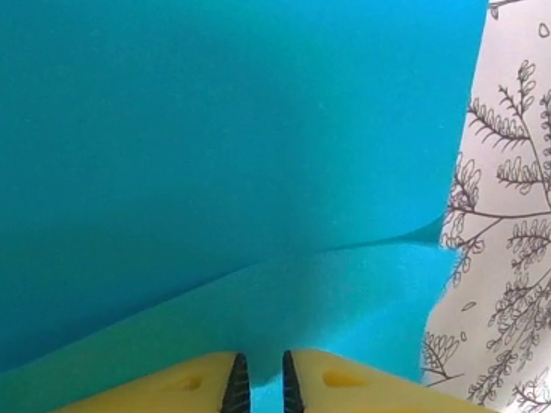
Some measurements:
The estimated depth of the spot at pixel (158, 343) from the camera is eight centimetres.
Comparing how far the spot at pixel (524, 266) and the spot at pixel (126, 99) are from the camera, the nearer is the spot at pixel (126, 99).
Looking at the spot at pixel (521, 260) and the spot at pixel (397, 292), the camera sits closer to the spot at pixel (397, 292).
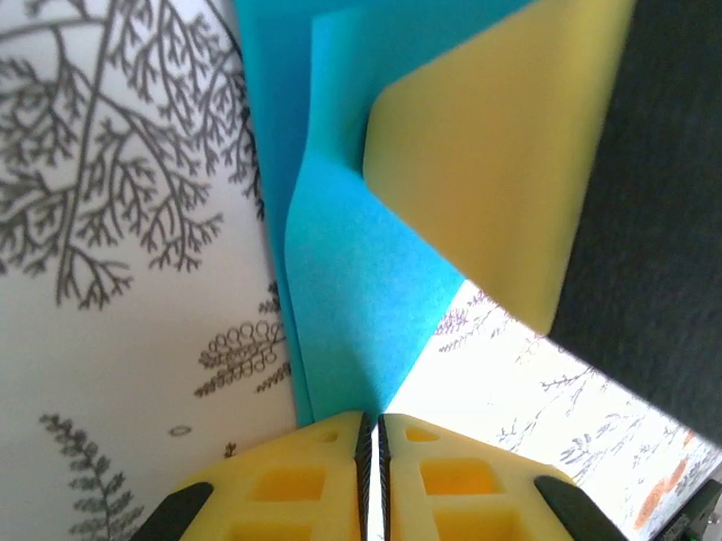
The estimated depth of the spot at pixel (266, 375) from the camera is eight centimetres.
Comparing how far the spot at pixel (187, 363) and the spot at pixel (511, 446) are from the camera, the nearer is the spot at pixel (187, 363).
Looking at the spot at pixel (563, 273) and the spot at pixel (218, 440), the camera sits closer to the spot at pixel (563, 273).
